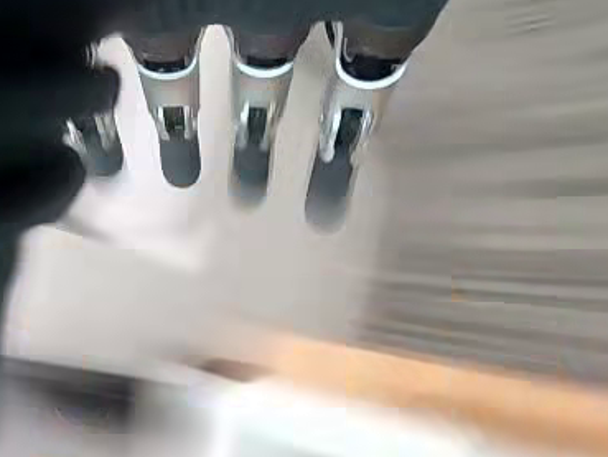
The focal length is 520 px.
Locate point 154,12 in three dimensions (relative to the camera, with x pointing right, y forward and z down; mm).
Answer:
(-19, 68, -27)

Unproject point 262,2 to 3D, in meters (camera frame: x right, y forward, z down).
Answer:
(-0.006, 0.078, -0.031)

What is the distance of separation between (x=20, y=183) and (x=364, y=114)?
0.355 feet

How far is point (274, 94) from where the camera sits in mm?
156

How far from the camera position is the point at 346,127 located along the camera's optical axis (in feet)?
0.495

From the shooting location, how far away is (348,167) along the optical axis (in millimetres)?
168

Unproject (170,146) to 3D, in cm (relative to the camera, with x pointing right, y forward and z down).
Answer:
(-4.1, 16.1, -2.6)

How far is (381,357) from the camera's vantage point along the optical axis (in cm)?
26.2

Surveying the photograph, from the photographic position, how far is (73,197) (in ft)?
0.196

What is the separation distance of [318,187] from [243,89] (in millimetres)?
41

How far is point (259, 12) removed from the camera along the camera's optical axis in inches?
3.14

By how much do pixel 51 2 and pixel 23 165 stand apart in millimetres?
16

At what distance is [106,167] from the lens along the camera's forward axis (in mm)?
148

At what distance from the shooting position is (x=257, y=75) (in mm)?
148

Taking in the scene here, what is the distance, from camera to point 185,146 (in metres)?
0.163

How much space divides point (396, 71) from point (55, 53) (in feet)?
0.327
